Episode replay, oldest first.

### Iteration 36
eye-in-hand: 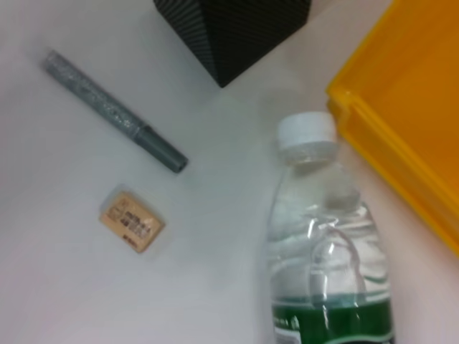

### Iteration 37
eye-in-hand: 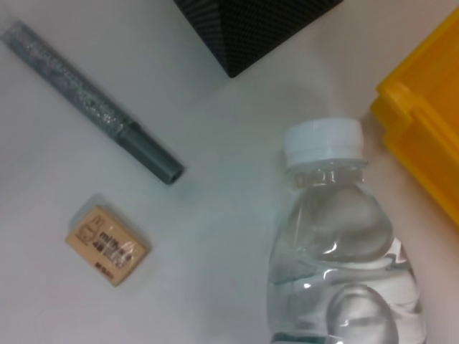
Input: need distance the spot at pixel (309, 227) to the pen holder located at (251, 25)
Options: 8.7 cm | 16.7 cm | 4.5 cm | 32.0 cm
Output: 8.7 cm

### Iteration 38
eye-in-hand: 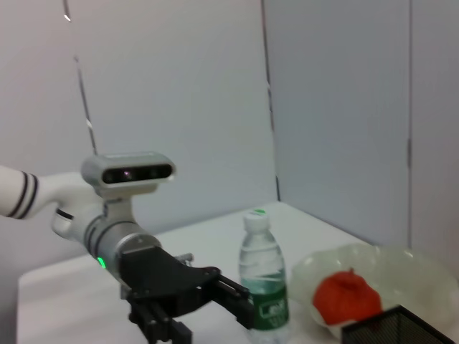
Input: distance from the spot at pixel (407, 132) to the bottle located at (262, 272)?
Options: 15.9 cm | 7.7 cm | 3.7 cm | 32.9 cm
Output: 32.9 cm
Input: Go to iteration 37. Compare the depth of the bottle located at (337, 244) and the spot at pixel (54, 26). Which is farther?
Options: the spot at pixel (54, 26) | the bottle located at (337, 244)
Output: the spot at pixel (54, 26)
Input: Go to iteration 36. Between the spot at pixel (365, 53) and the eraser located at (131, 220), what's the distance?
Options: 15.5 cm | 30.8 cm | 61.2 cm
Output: 15.5 cm
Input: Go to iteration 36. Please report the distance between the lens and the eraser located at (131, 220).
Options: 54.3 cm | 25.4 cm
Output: 25.4 cm
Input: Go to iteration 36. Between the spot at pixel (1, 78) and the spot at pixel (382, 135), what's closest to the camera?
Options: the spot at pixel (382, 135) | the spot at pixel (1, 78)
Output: the spot at pixel (382, 135)
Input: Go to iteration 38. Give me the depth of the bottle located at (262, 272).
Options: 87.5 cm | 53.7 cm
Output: 53.7 cm
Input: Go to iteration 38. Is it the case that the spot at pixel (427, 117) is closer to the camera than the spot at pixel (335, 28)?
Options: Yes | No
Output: Yes
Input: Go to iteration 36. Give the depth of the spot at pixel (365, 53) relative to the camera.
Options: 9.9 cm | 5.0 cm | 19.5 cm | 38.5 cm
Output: 19.5 cm
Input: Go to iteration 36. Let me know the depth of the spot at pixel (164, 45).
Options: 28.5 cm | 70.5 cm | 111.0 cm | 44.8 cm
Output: 28.5 cm
